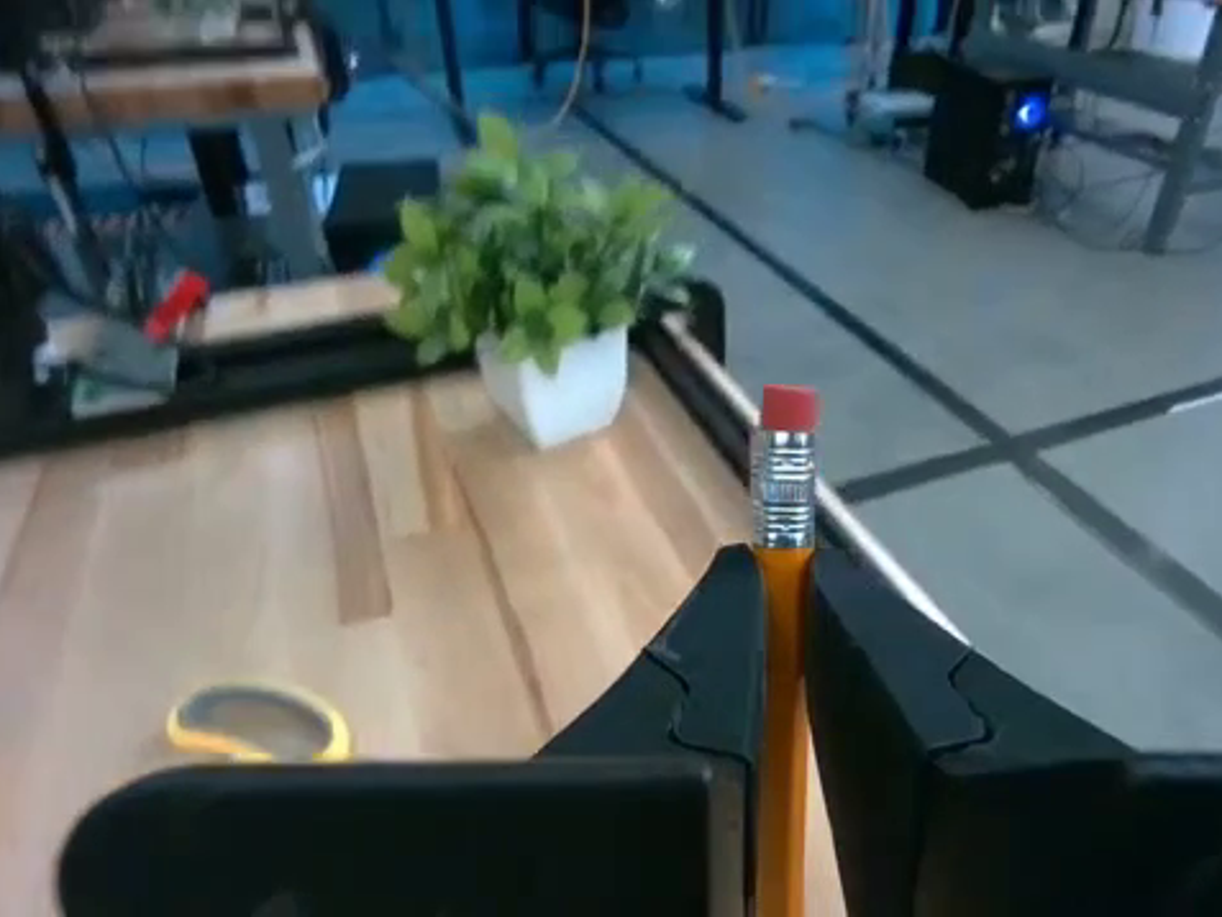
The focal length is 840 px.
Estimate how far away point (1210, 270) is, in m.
2.78
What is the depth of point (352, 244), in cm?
174.2
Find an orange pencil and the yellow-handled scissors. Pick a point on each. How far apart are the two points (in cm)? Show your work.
Orange pencil: pixel (782, 446), depth: about 9.9 cm
Yellow-handled scissors: pixel (252, 723), depth: about 31.7 cm
Gap across the image: about 21.4 cm
Depth gap = 31.7 - 9.9 = 21.8 cm
Total distance = sqrt(gap across the image^2 + depth gap^2) = sqrt(21.4^2 + 21.8^2) = 30.5 cm
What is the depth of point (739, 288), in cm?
263.7
